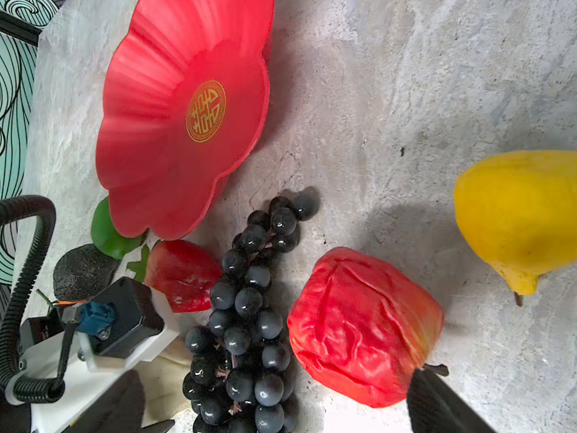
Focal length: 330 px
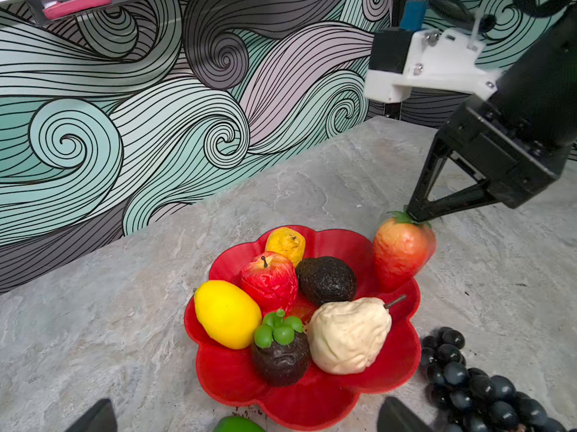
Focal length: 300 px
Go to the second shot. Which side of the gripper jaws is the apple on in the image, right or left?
right
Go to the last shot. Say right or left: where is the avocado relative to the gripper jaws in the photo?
right
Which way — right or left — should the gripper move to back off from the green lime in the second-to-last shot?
right
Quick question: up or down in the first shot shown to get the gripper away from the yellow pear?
down
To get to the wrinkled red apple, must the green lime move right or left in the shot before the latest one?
right
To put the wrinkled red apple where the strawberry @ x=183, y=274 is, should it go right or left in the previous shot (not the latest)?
left
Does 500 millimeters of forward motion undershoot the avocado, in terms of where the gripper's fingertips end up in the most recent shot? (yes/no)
no
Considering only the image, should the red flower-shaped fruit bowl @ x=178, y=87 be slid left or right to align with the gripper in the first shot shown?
right
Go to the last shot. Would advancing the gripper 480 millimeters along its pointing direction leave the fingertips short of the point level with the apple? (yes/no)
no
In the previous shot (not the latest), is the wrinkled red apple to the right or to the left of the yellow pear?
left
